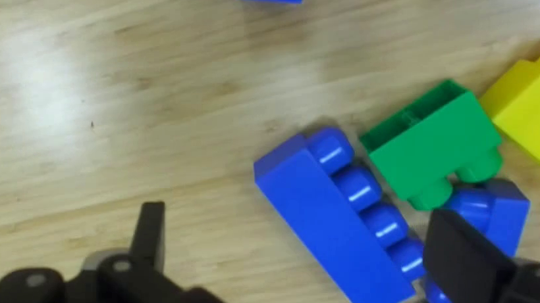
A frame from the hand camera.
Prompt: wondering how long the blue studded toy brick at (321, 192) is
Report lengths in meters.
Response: 0.125 meters.

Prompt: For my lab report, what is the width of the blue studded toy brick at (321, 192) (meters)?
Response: 0.055 meters.

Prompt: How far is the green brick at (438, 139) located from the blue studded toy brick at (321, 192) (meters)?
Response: 0.070 meters.

